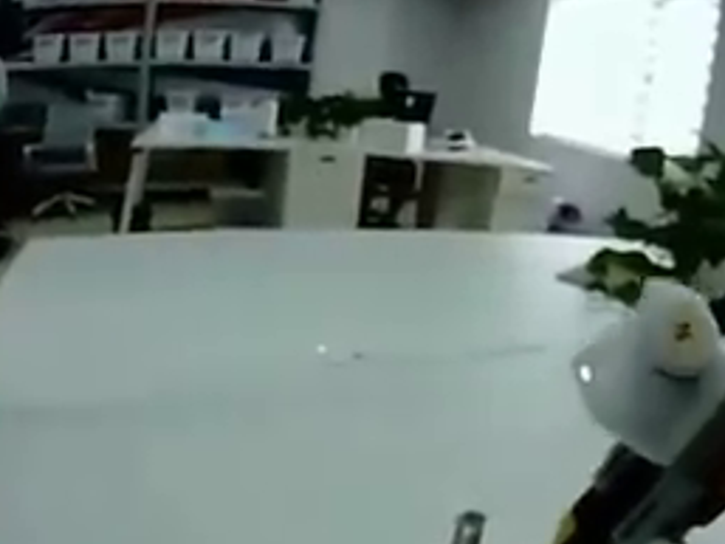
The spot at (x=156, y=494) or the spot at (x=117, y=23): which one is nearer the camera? the spot at (x=156, y=494)
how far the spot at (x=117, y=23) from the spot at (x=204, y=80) ~1.06 m
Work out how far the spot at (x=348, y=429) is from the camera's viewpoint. ~0.53 m
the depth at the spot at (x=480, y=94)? ~5.30 m
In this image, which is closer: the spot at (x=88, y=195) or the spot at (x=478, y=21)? the spot at (x=88, y=195)
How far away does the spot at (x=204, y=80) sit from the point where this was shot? ~5.16 m
